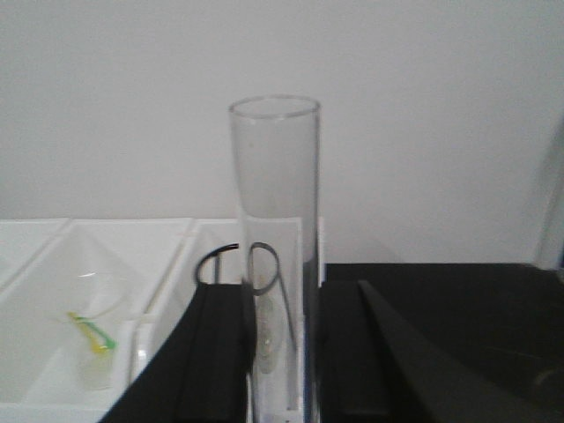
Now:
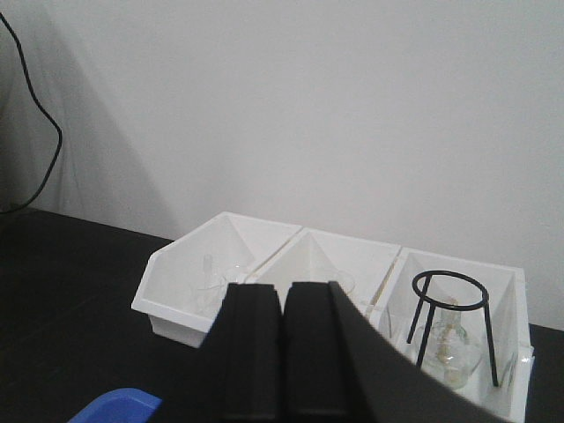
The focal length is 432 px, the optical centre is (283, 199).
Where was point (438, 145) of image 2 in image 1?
[211, 93]
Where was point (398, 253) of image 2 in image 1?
[188, 229]
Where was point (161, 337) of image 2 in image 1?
out of view
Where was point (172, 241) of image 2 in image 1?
out of view
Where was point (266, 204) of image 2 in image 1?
[21, 195]
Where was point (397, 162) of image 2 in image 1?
[170, 119]
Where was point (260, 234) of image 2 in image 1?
[15, 239]
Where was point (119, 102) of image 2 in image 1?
out of view
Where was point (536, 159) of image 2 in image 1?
[314, 95]
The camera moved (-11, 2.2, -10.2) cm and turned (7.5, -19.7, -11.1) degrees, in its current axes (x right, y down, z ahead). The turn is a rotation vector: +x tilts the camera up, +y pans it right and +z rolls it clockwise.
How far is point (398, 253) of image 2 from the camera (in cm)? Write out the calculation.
Same point in image 1: (188, 229)
Lens distortion: small
Corrected for the turn = (188, 229) rotated by (-7.5, 19.7, 11.1) degrees = (328, 281)
Shift in x = 328 - 398 = -70 px
Pixels from centre = 328 - 283 = 45 px
Depth = (focal length · move right - pixels from centre · move ahead) / shift = (432 · (-11) - 45 · (-10.2)) / (-70) = (-4752 - (-459)) / (-70) = -4293 / (-70) = 61.3 cm
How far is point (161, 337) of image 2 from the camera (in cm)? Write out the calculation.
Same point in image 1: out of view, so can't triangulate
Depth by eye ≈ 61.4 cm
